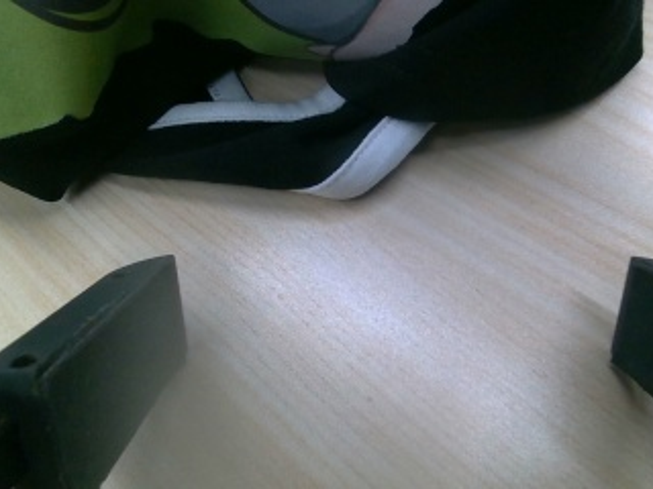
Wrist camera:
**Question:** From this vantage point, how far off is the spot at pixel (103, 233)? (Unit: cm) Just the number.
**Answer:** 15.3

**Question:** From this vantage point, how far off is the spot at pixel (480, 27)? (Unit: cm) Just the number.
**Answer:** 11.9

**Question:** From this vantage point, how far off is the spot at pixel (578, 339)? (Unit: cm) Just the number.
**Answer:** 11.4

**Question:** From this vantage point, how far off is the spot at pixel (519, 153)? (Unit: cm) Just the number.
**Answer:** 14.2

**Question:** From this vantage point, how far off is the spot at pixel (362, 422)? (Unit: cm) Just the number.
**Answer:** 11.3

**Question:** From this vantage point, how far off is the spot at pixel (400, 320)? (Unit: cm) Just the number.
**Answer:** 12.2

